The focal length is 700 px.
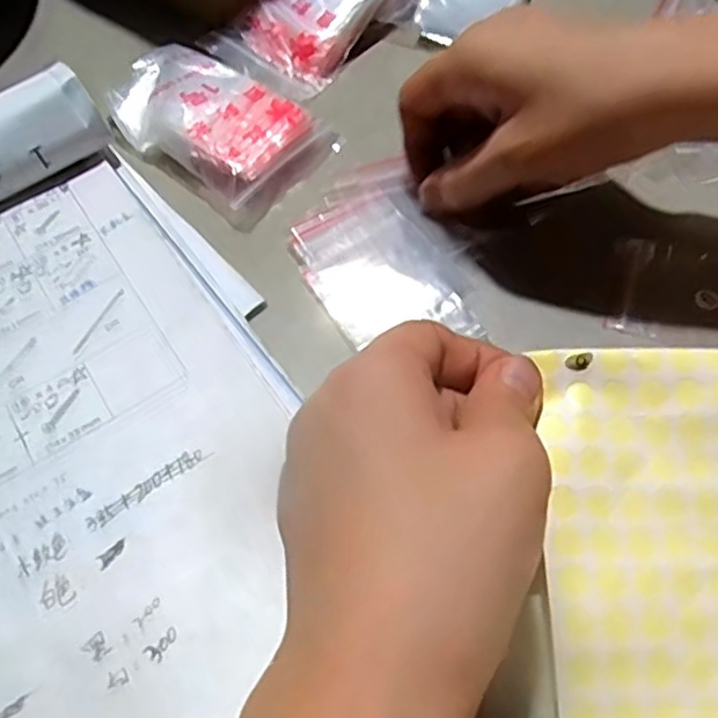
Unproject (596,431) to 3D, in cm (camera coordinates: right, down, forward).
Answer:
(7.9, 2.4, 23.2)

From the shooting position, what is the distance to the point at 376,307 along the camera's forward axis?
0.298 meters

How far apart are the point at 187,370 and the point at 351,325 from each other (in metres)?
0.070

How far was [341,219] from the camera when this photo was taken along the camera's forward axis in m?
0.321

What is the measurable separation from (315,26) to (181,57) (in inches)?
2.99

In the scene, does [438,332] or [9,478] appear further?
[9,478]

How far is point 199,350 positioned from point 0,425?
0.081 metres

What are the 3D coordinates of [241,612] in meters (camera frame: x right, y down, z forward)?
(-0.039, 0.084, 0.230)

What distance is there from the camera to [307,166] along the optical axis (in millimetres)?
346

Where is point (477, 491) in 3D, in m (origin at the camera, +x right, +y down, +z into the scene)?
(0.029, 0.032, 0.170)

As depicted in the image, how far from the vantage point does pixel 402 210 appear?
324mm

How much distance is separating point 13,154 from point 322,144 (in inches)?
5.68

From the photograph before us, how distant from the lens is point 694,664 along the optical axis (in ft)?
0.679

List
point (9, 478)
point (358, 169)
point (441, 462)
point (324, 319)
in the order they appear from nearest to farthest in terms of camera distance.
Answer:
1. point (441, 462)
2. point (9, 478)
3. point (324, 319)
4. point (358, 169)

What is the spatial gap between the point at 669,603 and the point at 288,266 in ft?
0.653

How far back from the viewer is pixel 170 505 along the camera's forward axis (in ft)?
0.822

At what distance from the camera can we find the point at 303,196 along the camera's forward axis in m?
0.335

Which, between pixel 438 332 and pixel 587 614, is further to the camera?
pixel 438 332

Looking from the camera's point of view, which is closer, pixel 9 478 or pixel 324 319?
pixel 9 478

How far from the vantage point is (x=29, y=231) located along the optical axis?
319 mm

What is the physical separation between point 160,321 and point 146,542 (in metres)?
0.094

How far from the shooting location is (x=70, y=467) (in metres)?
0.261

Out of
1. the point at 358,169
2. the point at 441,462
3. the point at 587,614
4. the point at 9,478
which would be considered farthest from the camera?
the point at 358,169
